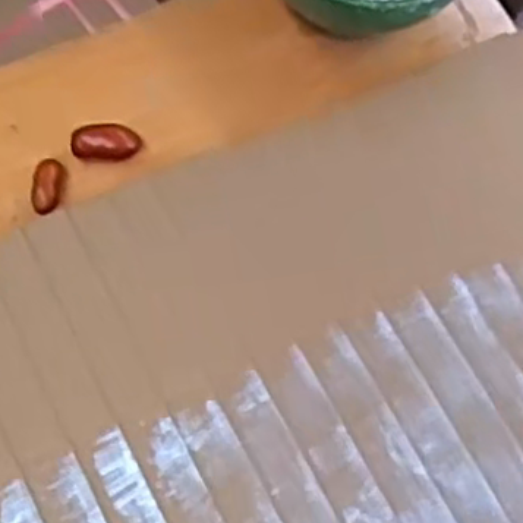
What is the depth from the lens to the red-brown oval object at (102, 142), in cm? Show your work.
Edge pixels: (70, 142), (143, 142)
Real size across the line of sight ≈ 4.1 cm
Size in pixels = 143 - 70 = 73 px
Focal length ≈ 960 px
Distance from the camera = focal length · real size / size in pixels = 960 · 4.1 / 73 = 53.9 cm
